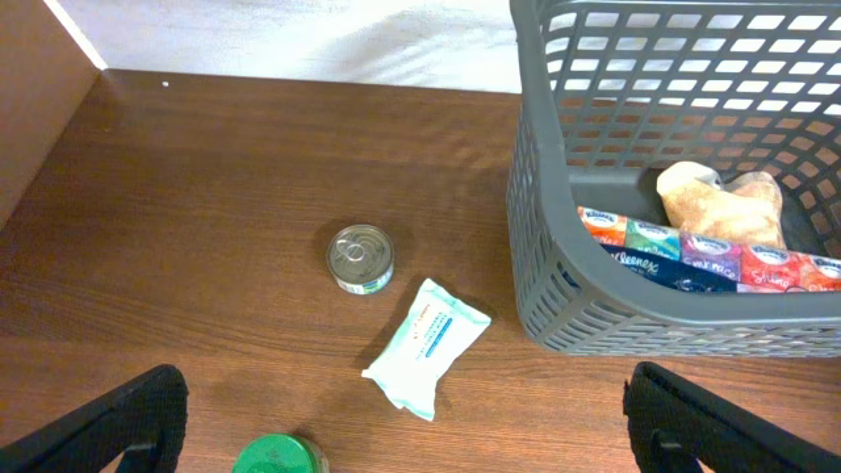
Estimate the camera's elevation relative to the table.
roughly 469 mm

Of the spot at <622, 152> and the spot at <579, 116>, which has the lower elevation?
the spot at <622, 152>

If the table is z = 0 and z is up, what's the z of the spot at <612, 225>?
roughly 90 mm

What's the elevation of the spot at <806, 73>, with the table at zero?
roughly 186 mm

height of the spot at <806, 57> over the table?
roughly 204 mm

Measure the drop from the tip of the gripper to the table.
roughly 369 mm

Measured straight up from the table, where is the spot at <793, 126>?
roughly 121 mm

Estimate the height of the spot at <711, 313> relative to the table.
roughly 276 mm

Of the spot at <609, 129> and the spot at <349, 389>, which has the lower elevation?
the spot at <349, 389>

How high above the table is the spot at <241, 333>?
roughly 0 mm

